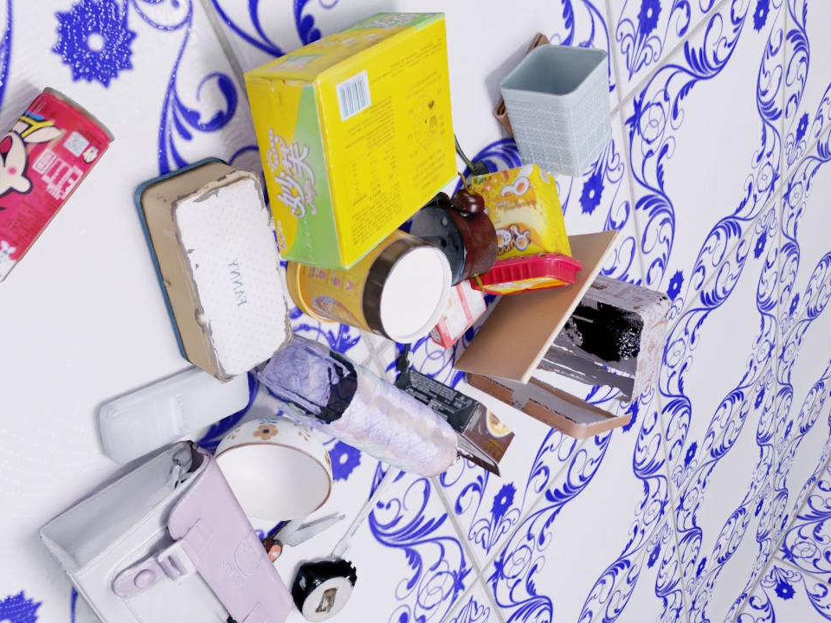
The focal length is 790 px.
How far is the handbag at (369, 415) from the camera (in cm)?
77.0
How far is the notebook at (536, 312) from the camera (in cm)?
93.5
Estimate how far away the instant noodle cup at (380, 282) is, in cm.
74.0
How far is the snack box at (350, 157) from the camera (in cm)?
67.3
